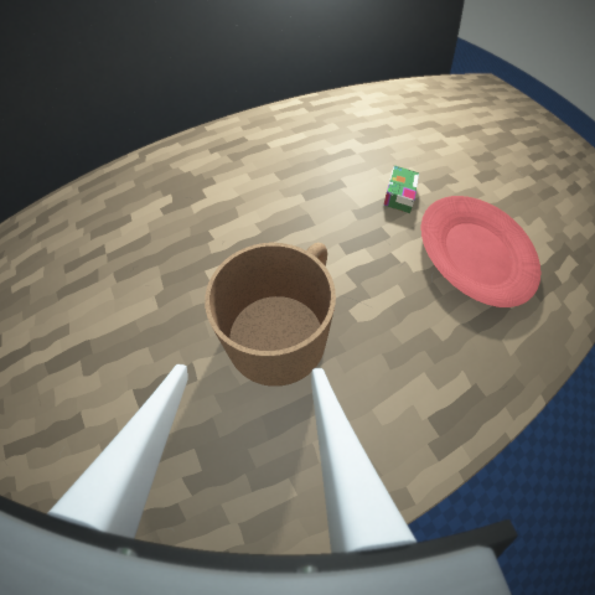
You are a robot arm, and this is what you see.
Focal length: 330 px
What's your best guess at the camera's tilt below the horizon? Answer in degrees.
60
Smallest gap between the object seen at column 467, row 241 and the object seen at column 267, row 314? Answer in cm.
10.5
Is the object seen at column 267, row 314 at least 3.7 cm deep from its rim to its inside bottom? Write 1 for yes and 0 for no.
1
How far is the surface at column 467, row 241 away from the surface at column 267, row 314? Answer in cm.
22.9
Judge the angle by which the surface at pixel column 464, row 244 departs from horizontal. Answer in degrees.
0
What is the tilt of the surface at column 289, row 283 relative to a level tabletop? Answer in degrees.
89
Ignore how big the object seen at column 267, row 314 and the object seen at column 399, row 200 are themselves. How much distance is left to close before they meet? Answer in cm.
12.6
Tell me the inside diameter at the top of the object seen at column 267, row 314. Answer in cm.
7.9
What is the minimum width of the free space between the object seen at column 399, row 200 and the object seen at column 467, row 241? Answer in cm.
1.5
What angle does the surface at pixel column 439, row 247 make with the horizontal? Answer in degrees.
23
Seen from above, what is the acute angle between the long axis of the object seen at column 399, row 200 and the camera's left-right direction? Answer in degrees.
69
